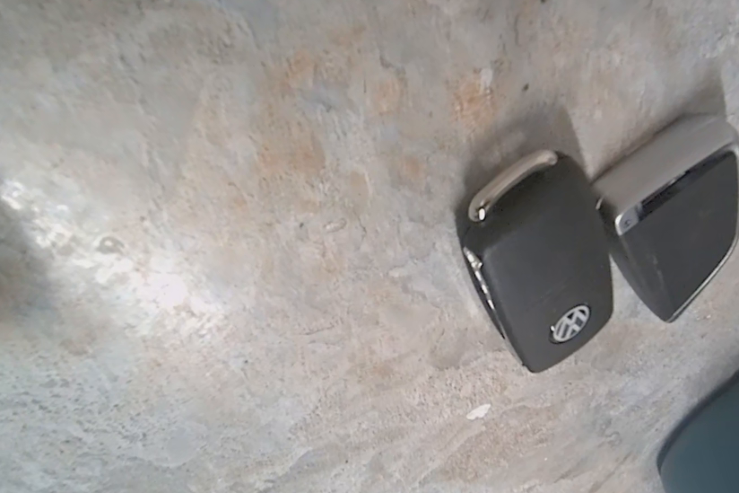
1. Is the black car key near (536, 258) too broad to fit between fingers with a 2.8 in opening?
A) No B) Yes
A
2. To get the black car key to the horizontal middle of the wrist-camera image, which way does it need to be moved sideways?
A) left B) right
A
